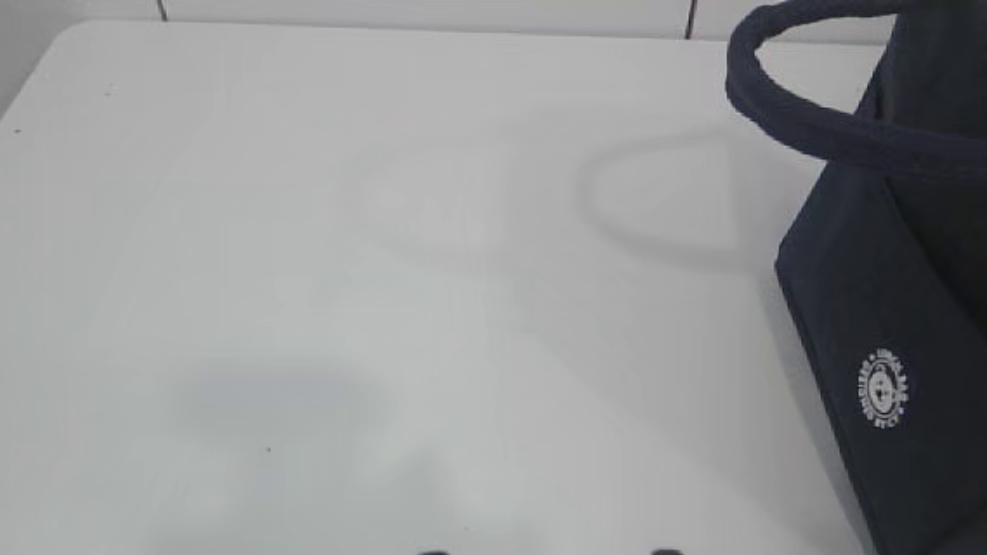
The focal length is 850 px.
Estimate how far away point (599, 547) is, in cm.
29.6
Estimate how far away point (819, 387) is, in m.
0.33
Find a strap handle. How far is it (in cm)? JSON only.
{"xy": [817, 130], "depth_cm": 22.9}
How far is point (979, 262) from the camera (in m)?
0.23
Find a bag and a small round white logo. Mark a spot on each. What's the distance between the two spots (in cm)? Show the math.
Bag: at (934, 261), depth ≈ 25.0 cm
Small round white logo: at (883, 382), depth ≈ 27.8 cm
Offset across the image ≈ 3.5 cm
Depth offset = 27.8 − 25.0 = 2.8 cm
Distance = √(offset across the image² + depth offset²) = √(3.5² + 2.8²) = 4.5 cm
